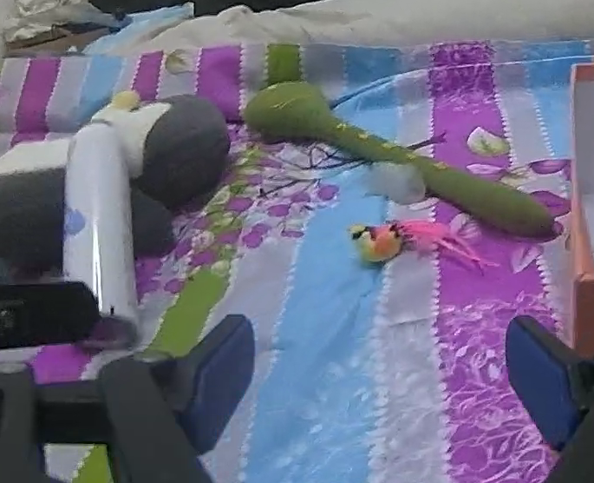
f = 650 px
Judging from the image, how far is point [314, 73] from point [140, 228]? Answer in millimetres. 365 mm
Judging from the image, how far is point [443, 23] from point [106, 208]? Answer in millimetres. 508 mm
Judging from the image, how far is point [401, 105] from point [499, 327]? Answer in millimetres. 420 mm
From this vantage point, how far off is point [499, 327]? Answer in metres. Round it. 0.39 m
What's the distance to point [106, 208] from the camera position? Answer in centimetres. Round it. 52 cm
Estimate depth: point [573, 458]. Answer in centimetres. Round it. 7 cm
